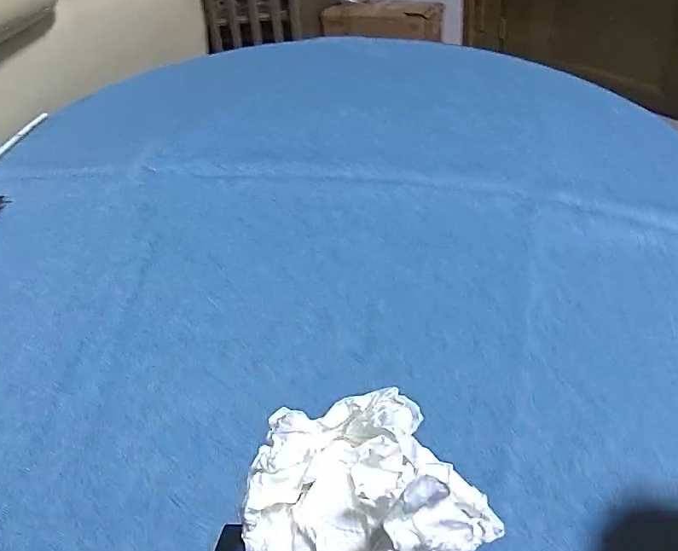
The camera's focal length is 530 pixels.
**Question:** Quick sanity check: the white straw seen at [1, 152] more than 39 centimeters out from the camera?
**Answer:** yes

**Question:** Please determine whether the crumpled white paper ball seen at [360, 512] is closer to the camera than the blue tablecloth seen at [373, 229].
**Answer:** yes

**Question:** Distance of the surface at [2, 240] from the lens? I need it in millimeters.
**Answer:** ~366 millimeters

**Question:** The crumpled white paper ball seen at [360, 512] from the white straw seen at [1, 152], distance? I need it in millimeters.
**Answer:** ~642 millimeters

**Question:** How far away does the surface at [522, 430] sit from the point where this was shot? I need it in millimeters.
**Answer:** ~200 millimeters

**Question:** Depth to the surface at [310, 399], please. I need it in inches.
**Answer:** ~8.6 inches

